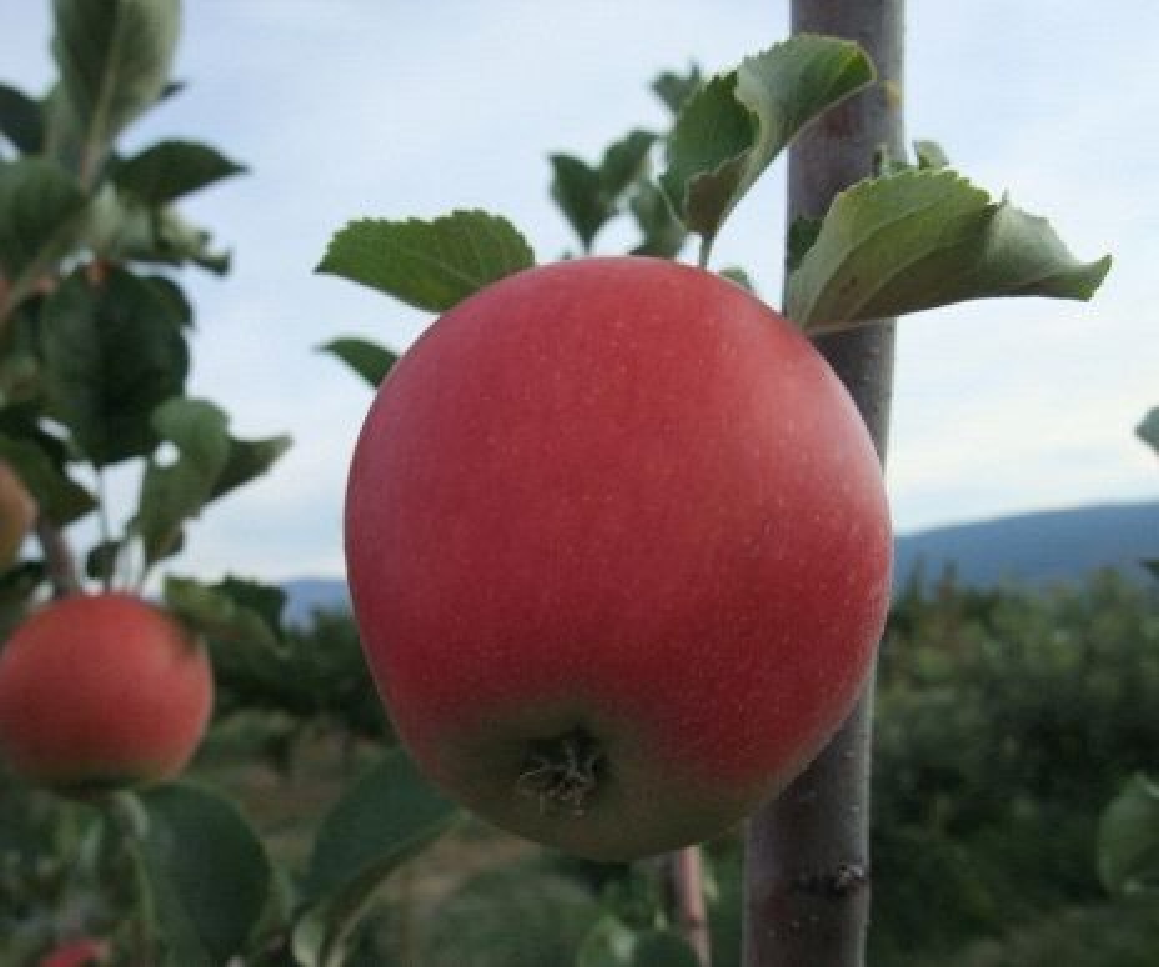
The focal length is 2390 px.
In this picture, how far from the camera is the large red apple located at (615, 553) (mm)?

315 millimetres

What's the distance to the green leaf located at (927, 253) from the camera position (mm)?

344 millimetres

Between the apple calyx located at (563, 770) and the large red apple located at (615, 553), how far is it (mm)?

36 millimetres

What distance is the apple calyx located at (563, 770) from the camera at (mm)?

334 millimetres

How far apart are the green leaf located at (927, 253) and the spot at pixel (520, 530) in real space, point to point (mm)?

74 millimetres

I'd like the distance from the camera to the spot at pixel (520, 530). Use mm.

319 millimetres

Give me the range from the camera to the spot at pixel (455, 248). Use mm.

362 millimetres

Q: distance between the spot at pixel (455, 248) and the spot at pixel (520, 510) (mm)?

59 millimetres

